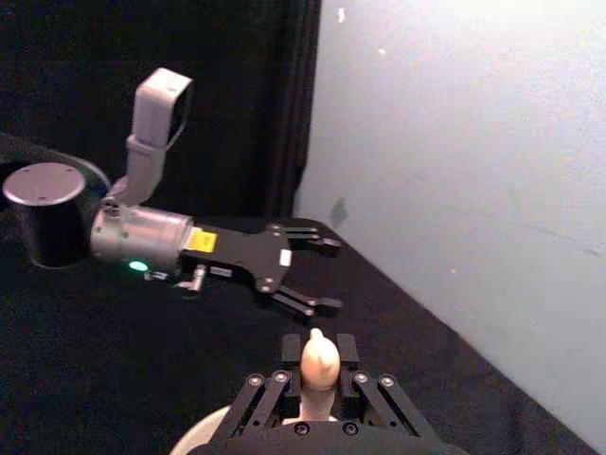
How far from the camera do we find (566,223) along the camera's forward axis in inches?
15.34

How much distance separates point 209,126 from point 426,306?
63.1 cm

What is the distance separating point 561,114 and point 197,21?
0.725m

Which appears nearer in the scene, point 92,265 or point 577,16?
point 577,16

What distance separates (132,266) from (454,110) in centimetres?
46.3

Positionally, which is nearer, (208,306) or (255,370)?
(255,370)

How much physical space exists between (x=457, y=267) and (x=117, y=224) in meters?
0.435

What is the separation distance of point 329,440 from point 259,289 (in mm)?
228

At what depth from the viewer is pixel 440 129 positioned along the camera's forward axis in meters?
0.552

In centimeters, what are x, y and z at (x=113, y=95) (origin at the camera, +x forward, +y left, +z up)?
(78.3, 39.7, 28.0)

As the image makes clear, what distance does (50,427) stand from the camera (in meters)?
0.300

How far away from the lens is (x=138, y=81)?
2.607ft

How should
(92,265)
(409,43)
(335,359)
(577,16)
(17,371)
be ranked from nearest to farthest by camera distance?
(335,359), (17,371), (577,16), (92,265), (409,43)

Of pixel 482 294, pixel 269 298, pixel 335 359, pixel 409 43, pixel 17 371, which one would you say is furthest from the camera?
pixel 409 43

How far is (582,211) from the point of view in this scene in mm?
375

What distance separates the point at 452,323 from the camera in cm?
53.2

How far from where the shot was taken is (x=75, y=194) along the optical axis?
0.312 metres

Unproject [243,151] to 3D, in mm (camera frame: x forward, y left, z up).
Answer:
(946, 145, 194)

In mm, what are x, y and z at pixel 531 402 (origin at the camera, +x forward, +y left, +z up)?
(404, -252, -191)

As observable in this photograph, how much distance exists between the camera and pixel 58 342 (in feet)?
1.277

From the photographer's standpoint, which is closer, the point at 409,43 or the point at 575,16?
the point at 575,16

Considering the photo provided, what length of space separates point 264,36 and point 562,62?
0.663 metres

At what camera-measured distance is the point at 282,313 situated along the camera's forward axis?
0.328 meters
